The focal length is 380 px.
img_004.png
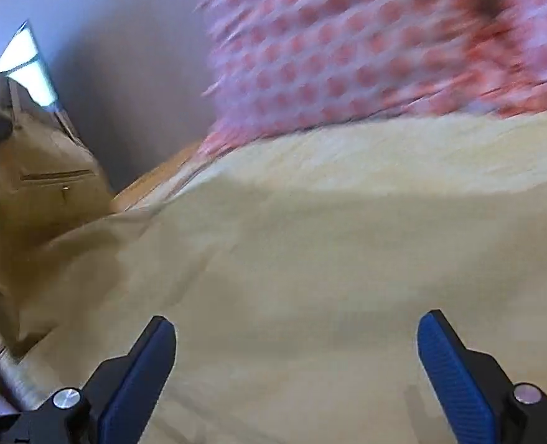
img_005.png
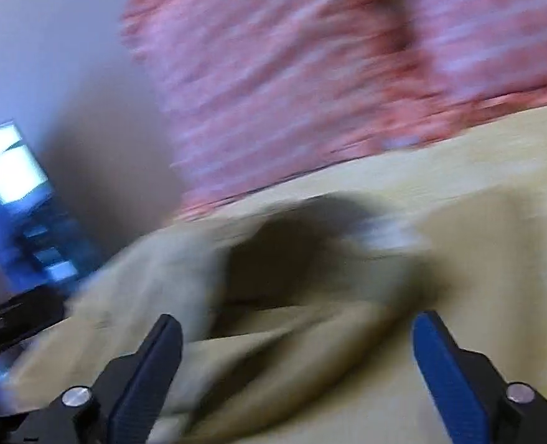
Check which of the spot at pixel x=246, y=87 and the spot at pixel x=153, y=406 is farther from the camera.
The spot at pixel x=246, y=87, it's more distant.
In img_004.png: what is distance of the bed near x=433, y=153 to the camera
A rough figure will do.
That's 31 centimeters.
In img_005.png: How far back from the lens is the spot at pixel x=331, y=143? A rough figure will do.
Somewhere near 50 centimeters.
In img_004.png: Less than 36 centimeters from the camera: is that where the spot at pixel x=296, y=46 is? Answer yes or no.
no
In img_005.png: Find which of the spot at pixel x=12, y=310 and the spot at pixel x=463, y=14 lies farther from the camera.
The spot at pixel x=463, y=14 is farther.
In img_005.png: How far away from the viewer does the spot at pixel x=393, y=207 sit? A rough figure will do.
32 centimeters or so.
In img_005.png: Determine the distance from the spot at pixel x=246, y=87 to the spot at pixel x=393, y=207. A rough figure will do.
32 centimeters
